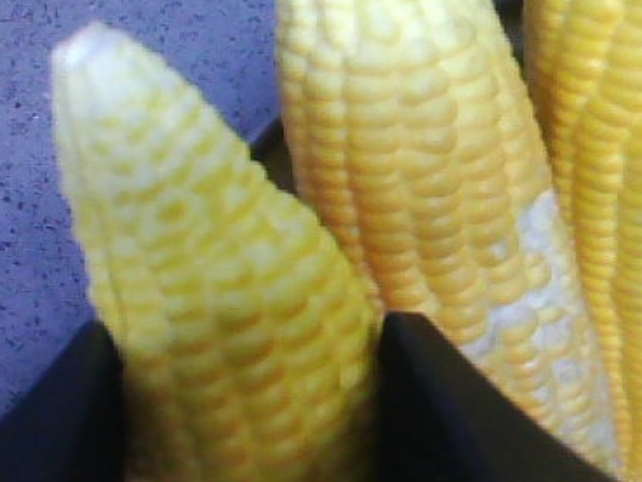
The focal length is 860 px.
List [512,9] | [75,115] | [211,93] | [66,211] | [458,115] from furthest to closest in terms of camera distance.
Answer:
1. [211,93]
2. [66,211]
3. [512,9]
4. [458,115]
5. [75,115]

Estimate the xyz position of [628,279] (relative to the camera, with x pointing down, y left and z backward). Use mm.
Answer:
(7, -59, -174)

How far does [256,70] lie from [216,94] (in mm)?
19

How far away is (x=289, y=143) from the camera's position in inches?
5.75

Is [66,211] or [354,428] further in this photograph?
[66,211]

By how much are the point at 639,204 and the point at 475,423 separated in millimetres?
86

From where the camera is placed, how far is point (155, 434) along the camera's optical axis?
115 mm

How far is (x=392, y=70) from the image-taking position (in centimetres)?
12.6

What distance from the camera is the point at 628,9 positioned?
0.142 m

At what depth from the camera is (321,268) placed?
0.369ft

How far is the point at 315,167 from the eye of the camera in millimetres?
142

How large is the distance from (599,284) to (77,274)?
0.175m

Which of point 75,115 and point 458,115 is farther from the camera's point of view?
point 458,115

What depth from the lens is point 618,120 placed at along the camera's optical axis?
154 millimetres

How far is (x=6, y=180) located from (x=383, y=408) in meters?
0.212

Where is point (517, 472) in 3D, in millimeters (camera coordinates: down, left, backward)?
(21, -18, -83)

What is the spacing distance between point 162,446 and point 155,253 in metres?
0.028

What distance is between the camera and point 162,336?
0.108 meters

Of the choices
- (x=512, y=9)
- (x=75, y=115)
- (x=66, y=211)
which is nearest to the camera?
(x=75, y=115)

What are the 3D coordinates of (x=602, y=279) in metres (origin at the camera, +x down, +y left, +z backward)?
(0.007, -0.054, -0.174)

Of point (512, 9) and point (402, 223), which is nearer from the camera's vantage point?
point (402, 223)

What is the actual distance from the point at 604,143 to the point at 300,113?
0.057 metres

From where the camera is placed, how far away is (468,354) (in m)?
0.150
